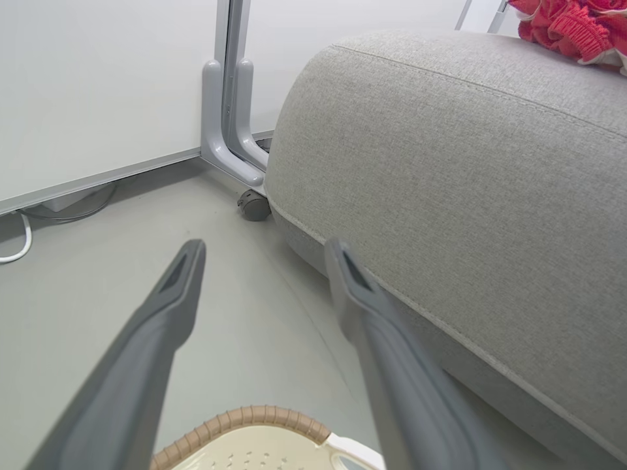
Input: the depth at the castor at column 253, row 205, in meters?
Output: 0.592 m
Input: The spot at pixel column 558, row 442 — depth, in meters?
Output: 0.332 m
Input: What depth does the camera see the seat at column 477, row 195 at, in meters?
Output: 0.280 m
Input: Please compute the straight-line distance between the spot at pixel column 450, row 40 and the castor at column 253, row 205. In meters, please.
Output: 0.392 m
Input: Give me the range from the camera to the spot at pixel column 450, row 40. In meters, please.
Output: 0.325 m
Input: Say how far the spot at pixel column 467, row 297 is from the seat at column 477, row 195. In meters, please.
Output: 0.099 m
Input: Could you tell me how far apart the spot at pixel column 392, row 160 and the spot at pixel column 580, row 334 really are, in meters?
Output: 0.206 m
